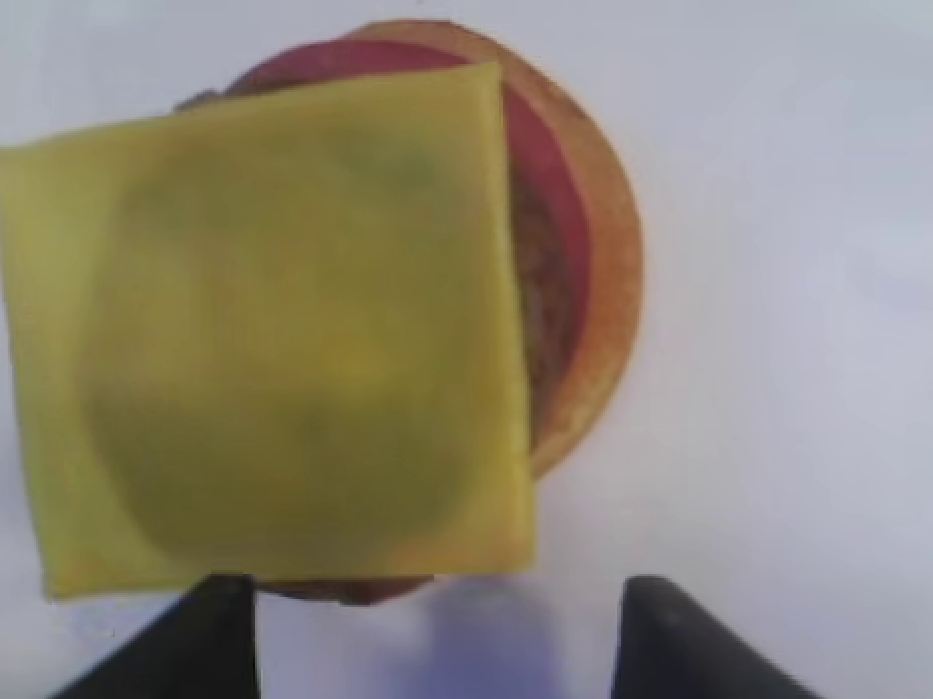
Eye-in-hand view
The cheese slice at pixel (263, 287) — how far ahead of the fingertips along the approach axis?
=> 0.058 m
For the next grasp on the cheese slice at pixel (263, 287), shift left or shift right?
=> left
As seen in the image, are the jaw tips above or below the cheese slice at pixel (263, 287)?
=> below
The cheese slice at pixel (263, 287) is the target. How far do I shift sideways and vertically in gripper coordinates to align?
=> left by 0.029 m; up by 0.033 m
